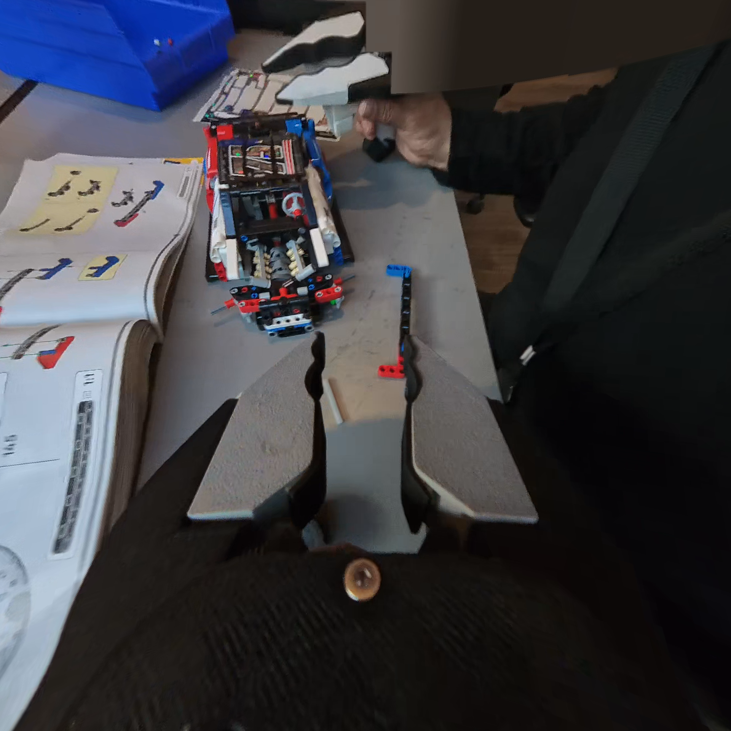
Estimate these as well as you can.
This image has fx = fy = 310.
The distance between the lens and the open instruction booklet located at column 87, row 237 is 300mm.
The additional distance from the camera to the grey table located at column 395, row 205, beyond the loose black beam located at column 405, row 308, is 86mm.
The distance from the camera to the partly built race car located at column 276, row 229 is 257mm.
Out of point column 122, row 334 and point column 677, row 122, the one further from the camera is point column 122, row 334.
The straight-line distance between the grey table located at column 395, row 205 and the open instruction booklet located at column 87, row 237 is 319mm.
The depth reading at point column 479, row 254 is 1287mm.
